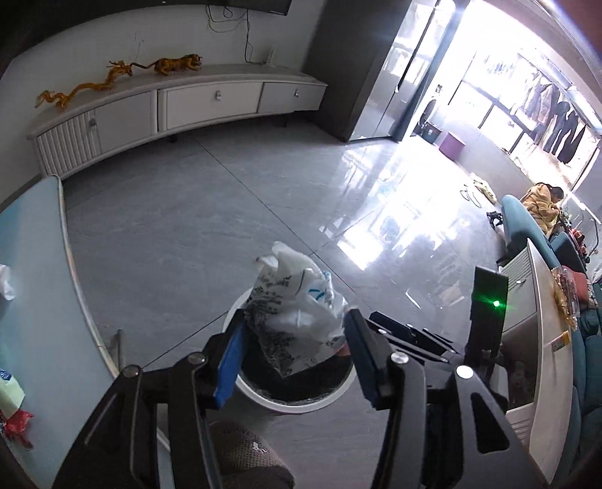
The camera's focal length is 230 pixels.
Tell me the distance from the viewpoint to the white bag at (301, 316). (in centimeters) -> approx. 11.5 cm
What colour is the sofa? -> The sofa is blue-teal.
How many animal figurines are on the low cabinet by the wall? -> There are two animal figurines on the cabinet.
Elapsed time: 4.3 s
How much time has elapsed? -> The elapsed time is 4.3 s.
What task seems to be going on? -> A plastic bag of rubbish seems to be being put into or taken out of a bin.
